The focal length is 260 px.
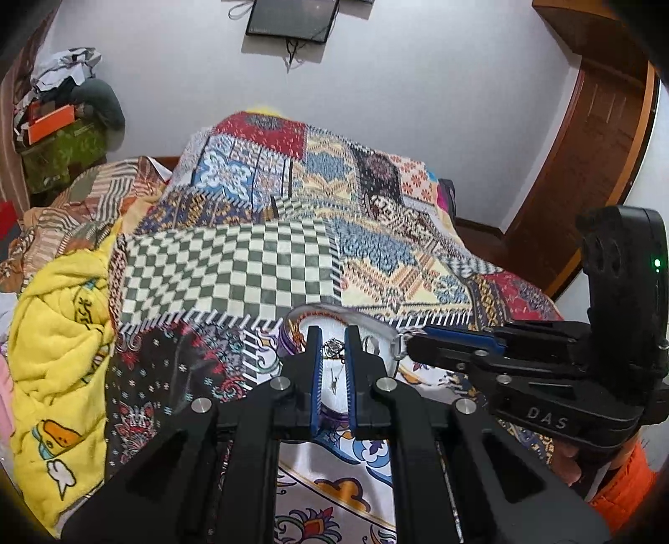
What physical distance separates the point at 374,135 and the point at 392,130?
0.114 metres

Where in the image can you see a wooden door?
(586,167)

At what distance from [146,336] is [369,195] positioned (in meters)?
0.569

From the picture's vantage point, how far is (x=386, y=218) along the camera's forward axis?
23.91 inches

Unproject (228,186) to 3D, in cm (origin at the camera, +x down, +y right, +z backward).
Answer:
(-16.0, -20.5, -44.2)

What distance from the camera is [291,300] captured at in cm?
24.4

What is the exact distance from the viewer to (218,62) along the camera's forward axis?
2.919 ft

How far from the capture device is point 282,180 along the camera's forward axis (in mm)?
551

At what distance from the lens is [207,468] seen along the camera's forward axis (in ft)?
0.152

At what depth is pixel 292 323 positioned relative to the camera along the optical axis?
0.620 feet

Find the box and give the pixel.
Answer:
(317, 322)

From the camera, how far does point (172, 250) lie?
254mm

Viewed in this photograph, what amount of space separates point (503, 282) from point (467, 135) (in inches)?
59.49

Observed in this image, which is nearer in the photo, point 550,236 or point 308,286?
point 308,286

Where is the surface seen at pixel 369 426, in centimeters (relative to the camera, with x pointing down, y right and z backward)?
(4.7, 1.0, -6.6)

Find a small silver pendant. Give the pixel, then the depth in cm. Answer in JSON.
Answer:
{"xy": [333, 347], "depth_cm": 19.9}

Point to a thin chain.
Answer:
(335,378)

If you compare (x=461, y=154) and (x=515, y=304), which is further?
(x=461, y=154)

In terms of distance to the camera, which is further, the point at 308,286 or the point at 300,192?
the point at 300,192

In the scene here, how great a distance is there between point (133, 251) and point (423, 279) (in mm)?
363

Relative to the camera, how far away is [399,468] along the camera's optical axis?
0.156 ft

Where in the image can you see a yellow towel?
(54, 342)
